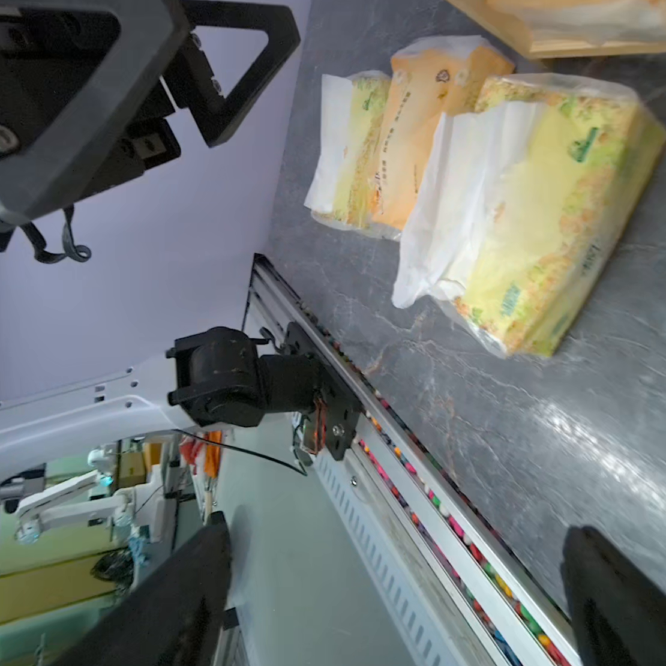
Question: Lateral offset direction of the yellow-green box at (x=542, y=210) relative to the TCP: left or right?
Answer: right

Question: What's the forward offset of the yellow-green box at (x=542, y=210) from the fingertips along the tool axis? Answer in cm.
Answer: 14 centimetres

